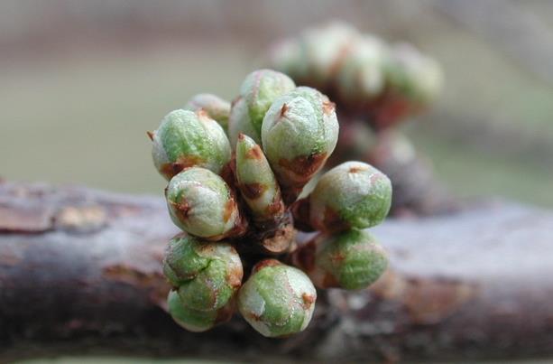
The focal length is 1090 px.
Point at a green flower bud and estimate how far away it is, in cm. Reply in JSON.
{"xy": [299, 137], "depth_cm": 5.7}
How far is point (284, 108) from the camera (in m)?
0.057
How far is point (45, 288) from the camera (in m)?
0.069
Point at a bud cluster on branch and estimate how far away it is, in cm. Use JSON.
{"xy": [263, 207], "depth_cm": 5.9}
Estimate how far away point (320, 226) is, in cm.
6.3
